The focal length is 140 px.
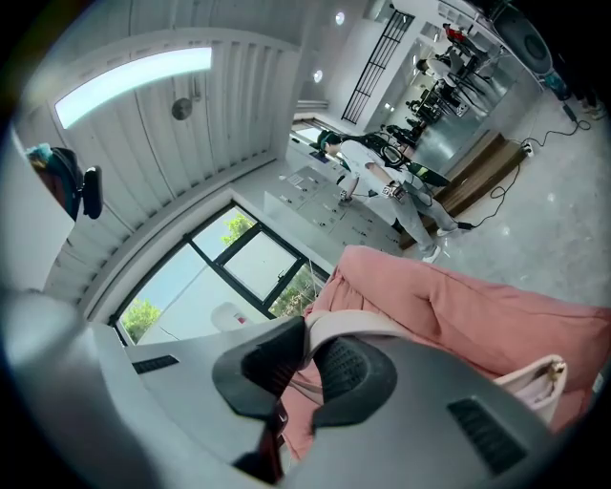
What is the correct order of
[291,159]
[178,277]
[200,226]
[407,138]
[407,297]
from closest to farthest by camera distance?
[407,297] < [178,277] < [200,226] < [291,159] < [407,138]

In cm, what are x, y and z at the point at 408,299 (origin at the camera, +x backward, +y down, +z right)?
(-34.5, 14.5, 27.8)

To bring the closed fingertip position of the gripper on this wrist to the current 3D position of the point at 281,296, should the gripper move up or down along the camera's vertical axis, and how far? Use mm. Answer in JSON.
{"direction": "down", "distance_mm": 632}

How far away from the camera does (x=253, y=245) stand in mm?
2114

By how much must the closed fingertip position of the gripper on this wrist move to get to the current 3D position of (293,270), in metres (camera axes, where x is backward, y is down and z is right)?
(-2.020, 0.294, -0.217)

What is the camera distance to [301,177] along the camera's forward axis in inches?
76.05

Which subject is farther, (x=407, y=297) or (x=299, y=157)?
(x=299, y=157)

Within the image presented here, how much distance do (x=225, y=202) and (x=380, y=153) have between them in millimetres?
2352

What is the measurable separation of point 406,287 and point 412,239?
170.8cm

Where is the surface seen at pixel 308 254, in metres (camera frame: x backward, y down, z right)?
(-2.124, 0.104, 0.004)

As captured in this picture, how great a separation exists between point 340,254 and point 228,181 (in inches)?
83.60

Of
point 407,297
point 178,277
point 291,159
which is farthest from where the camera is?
point 291,159

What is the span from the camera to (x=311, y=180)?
6.431ft

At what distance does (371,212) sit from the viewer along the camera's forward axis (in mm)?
1986

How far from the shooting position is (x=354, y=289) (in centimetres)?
50.5

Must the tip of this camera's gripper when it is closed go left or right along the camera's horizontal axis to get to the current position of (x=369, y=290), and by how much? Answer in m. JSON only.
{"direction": "right", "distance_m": 0.210}

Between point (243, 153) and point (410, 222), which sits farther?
point (243, 153)

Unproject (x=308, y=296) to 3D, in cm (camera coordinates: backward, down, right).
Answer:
(-205.2, 71.9, 0.3)

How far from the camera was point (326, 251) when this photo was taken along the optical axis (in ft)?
5.95

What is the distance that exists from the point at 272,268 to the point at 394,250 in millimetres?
1728

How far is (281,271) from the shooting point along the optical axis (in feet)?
6.79

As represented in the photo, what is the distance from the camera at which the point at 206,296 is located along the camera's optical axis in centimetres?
164.7

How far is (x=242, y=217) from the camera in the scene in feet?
7.51

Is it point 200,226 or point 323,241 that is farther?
point 200,226

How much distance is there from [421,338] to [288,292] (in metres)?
1.81

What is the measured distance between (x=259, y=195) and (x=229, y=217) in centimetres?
62.9

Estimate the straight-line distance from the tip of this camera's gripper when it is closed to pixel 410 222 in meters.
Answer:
1.42
